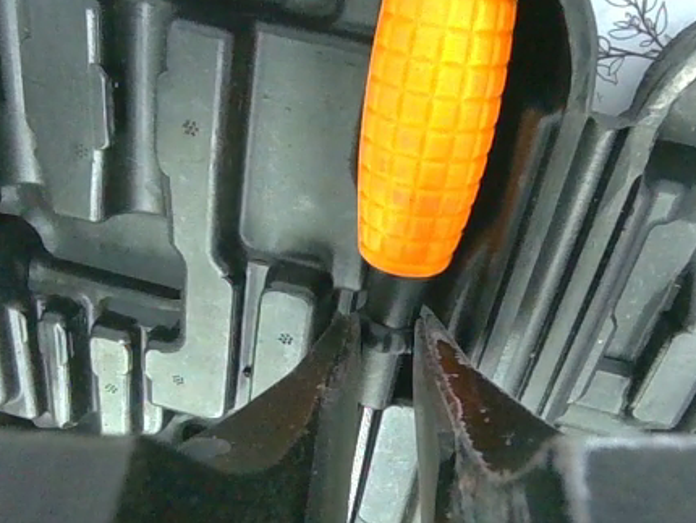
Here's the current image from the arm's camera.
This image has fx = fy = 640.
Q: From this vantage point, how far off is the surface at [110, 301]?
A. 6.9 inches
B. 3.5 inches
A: A
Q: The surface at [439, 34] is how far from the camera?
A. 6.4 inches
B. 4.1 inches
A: B
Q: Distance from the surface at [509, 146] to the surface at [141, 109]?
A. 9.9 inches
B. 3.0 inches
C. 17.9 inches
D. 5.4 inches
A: B
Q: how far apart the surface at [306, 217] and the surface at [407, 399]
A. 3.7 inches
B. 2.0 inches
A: B
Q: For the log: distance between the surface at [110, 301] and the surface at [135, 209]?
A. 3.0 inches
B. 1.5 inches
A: B
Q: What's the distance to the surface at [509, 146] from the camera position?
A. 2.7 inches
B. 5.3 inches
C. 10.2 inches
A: B
